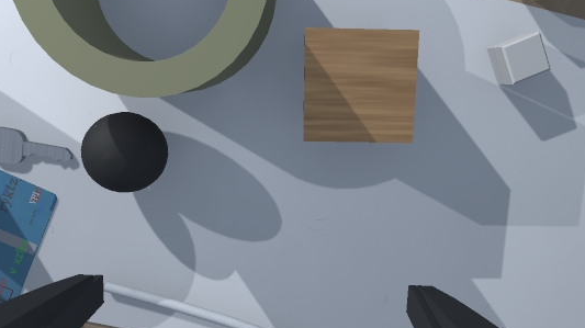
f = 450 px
How far must the arm move sideways so the gripper is aligned with the key @ x=20, y=147? Report lengths in centimeters. Just the number. Count left as positive.
+13.7
Given the gripper's current pointing direction, how far ahead of the fingertips is the key @ x=20, y=147? Report lengths in centimeters. Just the number.
12.3
Lining up with the cube @ x=518, y=58 — what's the left/right and up/down move for the gripper? Report lengths in centimeters. Just the number. Count left and down as positive.
(-11.7, -6.9)
Is the gripper going to be short of the roll of tape @ x=74, y=14 even after moving 18 cm in the direction it points? Answer yes or no.
No.
